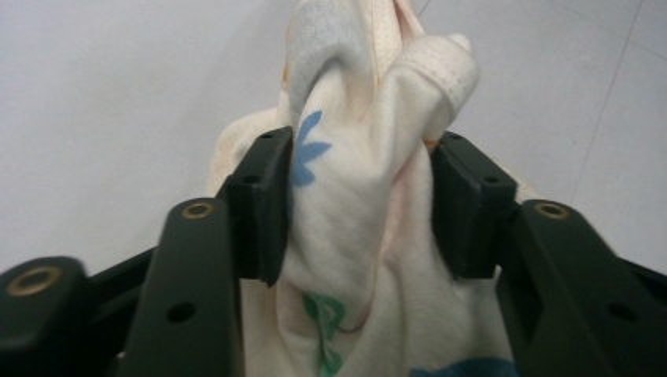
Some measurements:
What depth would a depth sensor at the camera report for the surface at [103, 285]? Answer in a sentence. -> The camera is 67 mm from the surface at [103, 285].
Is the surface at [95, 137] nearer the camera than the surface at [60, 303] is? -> no
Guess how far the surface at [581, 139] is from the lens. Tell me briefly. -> Roughly 146 mm from the viewpoint.
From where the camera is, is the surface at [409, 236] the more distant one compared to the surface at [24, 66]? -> no
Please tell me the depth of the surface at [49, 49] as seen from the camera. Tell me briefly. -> Depth: 134 mm.
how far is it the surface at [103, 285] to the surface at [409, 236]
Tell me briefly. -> Around 69 mm.
